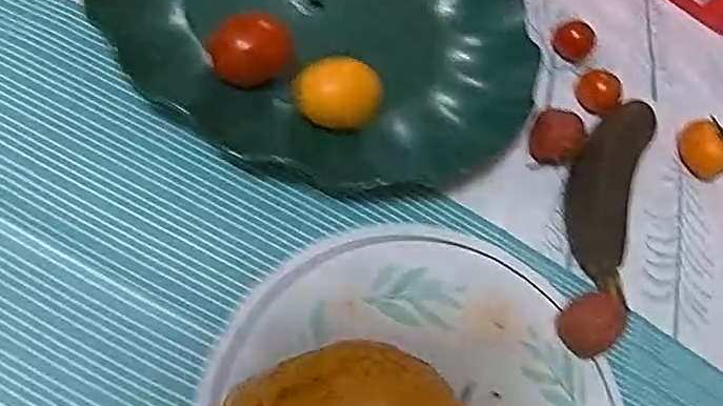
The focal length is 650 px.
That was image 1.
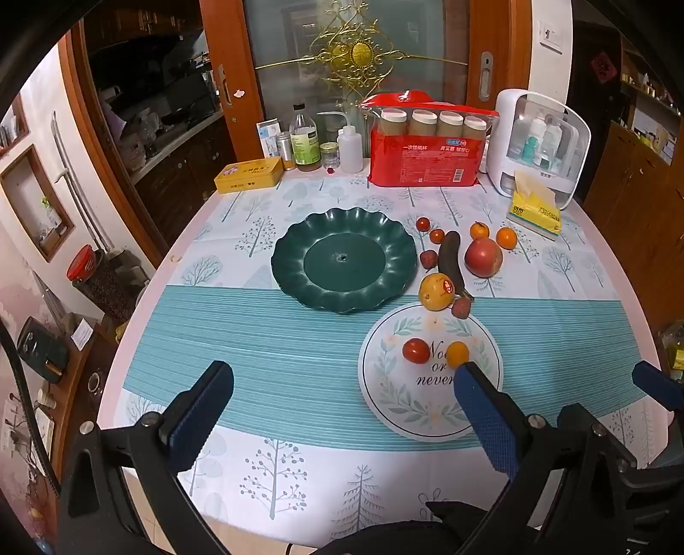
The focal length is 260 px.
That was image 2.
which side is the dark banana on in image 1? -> right
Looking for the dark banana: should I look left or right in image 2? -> right
